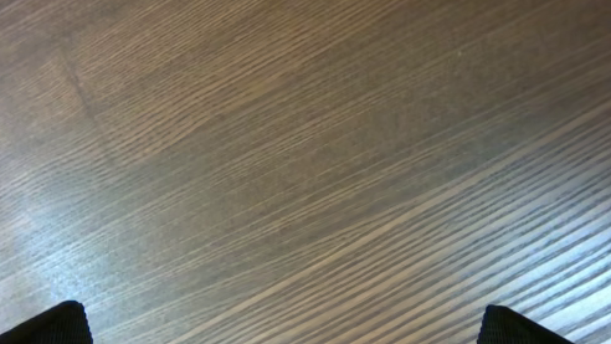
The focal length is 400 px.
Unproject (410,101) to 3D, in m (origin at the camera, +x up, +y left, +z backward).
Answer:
(0.048, -0.070, -0.276)

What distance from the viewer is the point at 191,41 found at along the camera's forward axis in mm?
276

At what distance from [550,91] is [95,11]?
12.48 inches

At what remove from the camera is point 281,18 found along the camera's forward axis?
0.276 m

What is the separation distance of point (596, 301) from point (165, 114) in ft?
1.042

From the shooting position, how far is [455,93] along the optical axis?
0.903 ft

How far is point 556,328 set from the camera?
27.6 cm

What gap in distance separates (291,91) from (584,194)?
0.207 metres

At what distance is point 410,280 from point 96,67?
0.264 meters

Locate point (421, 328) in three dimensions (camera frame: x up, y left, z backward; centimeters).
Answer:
(-10.7, -7.9, -27.6)

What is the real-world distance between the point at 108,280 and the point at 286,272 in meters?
0.126

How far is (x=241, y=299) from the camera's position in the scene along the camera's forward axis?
0.277 meters

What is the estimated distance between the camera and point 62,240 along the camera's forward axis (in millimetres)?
277

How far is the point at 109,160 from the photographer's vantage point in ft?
0.908

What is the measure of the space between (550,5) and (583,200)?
0.131m

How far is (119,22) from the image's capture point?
0.276 meters

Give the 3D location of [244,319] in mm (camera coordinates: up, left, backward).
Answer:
(-103, 43, -277)

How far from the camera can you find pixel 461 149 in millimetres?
275
